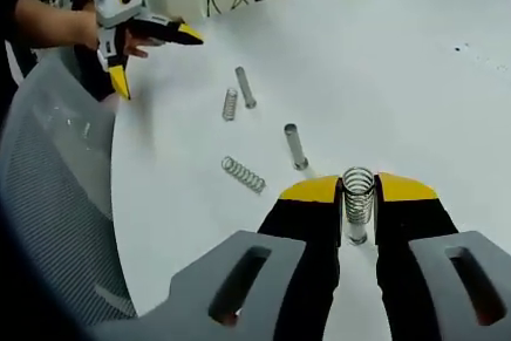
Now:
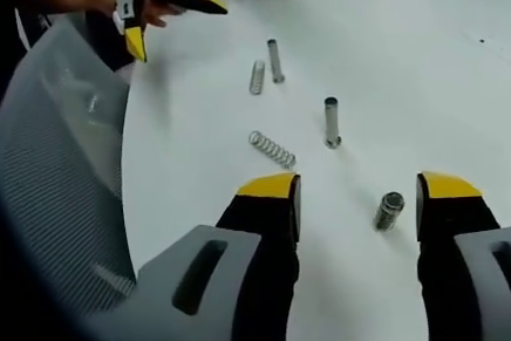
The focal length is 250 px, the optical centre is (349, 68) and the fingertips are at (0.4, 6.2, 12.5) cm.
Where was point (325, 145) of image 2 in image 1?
[293, 168]
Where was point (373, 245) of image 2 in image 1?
[349, 255]
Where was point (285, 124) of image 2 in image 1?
[256, 149]
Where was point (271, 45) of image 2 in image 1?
[239, 72]
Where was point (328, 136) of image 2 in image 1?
[295, 159]
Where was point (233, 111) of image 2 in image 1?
[209, 138]
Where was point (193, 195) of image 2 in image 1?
[178, 217]
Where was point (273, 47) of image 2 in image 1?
[242, 74]
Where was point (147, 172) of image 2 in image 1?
[136, 197]
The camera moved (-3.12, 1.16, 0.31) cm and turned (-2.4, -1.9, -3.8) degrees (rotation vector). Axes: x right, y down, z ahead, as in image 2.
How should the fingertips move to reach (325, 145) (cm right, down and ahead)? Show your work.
Same point in image 1: (293, 168)
Lens distortion: too large to triangulate
Depth ~ 24.0 cm
Right of the camera ~ -2.4 cm
Down from the camera ~ 7.7 cm
From the fingertips = (right, down, depth) - fingertips = (-2.4, 7.7, 24.0) - (0.4, 6.2, 12.5) = (-2.8, 1.5, 11.5) cm
Between the fingers? no
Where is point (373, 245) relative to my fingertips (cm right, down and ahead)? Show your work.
Same point in image 1: (349, 255)
Lens distortion: too large to triangulate
Depth ~ 16.0 cm
Right of the camera ~ 1.9 cm
Down from the camera ~ 13.9 cm
From the fingertips = (right, down, depth) - fingertips = (1.9, 13.9, 16.0) - (0.4, 6.2, 12.5) = (1.5, 7.7, 3.5) cm
Between the fingers? no
